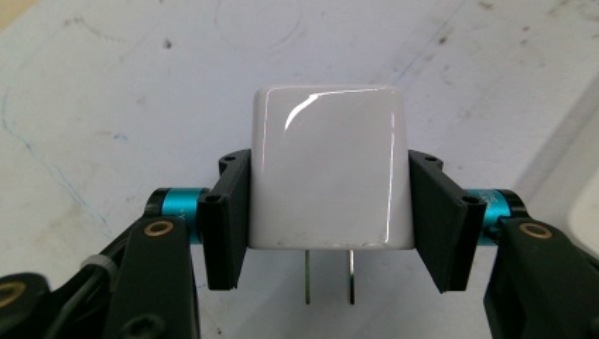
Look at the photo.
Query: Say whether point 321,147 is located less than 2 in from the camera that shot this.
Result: No
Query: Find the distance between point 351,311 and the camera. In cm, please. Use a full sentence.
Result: From the viewpoint of this photo, point 351,311 is 12.8 cm away.
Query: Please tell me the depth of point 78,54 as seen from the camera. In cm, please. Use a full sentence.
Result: Along the camera's viewing axis, point 78,54 is 17.9 cm out.
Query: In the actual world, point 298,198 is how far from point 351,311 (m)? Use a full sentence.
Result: The vector from point 298,198 to point 351,311 has a length of 0.068 m.
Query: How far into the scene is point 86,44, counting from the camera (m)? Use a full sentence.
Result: The range from the camera to point 86,44 is 0.180 m.
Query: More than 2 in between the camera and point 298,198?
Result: Yes
